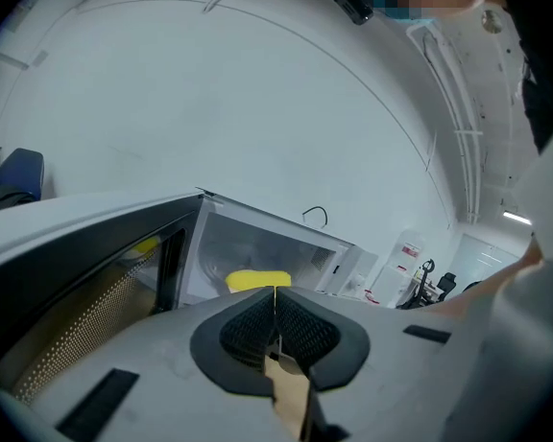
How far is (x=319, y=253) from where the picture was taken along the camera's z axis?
350 millimetres

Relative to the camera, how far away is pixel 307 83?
0.625 meters

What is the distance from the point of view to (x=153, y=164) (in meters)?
0.514

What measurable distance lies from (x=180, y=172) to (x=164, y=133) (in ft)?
0.662

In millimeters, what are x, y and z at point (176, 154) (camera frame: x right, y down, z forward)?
(-456, -301, 541)

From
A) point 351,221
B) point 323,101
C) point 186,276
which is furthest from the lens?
point 351,221

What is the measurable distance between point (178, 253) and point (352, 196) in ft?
3.339

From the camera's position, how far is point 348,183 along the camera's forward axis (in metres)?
0.878

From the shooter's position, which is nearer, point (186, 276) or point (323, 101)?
point (186, 276)

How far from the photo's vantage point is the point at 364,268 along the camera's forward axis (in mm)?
307

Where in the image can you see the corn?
[257,280]

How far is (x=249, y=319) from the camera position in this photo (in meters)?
0.077

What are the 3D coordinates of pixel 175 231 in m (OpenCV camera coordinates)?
(-0.099, 0.011, 0.125)

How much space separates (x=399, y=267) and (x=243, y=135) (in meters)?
1.785

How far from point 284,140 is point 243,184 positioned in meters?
0.311

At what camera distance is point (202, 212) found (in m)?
0.197

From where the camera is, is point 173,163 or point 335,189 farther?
point 335,189

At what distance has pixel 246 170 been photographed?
665 millimetres
